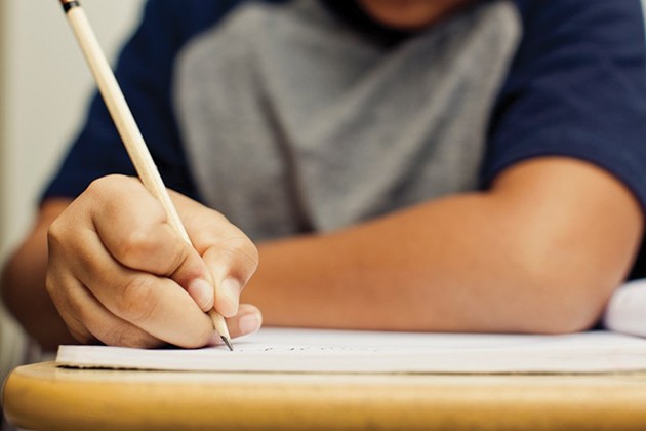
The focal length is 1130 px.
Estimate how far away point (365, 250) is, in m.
0.596
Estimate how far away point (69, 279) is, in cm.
43.2
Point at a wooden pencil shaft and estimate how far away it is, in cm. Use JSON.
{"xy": [122, 116], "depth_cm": 42.7}
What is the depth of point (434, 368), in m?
0.378
